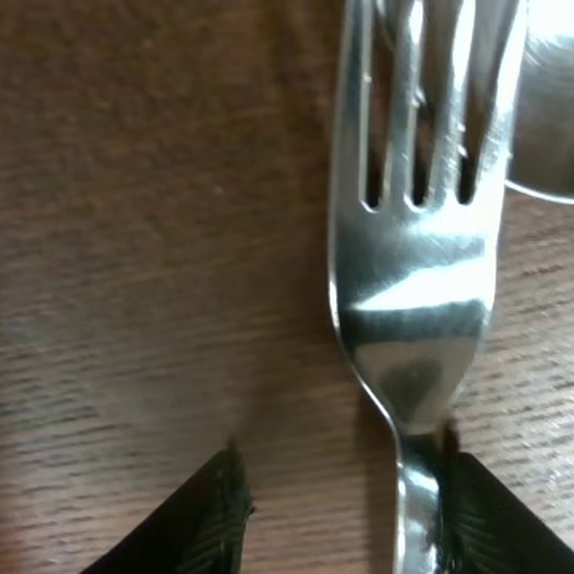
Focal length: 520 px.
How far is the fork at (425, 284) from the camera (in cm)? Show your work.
Actual size ≈ 2.5 cm
Opposite edges: (329, 274), (492, 292)
Size in the image = sqrt((492 - 329)^2 + (292 - 274)^2) = 164 px
Depth = focal length * actual size / size in the image = 520 * 2.5 / 164 = 7.9 cm
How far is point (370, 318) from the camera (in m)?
0.08
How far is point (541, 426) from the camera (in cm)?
9.6
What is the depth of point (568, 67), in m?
0.07
